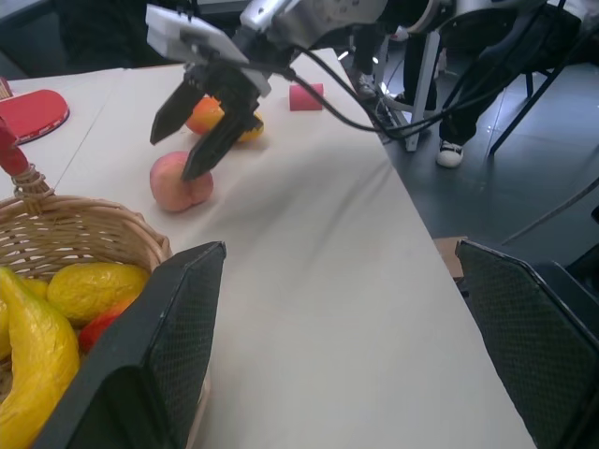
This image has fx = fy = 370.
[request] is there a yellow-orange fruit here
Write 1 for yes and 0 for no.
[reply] 1
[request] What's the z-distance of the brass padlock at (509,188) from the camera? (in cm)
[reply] I can't find the brass padlock in this picture.
